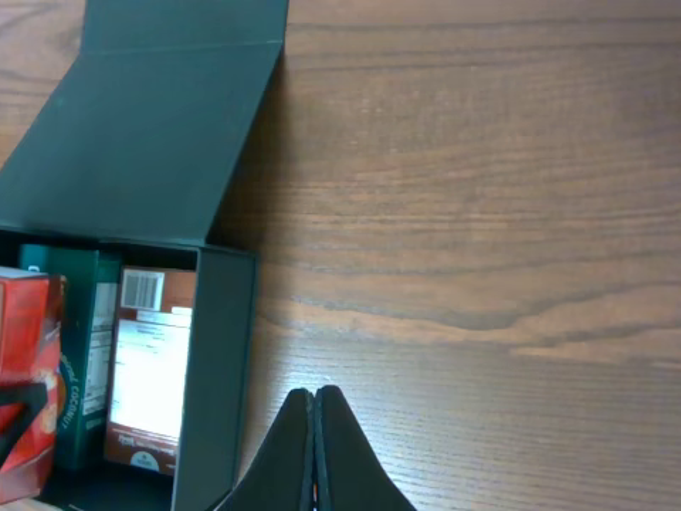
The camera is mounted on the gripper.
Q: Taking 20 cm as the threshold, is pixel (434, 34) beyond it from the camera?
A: Yep.
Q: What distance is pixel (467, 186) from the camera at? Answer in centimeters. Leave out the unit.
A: 31.3
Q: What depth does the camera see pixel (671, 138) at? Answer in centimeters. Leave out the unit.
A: 28.7
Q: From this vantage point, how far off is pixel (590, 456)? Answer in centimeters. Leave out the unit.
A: 28.7
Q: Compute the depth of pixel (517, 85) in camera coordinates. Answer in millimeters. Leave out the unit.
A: 309
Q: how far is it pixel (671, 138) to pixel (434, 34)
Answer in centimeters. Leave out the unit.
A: 16.1
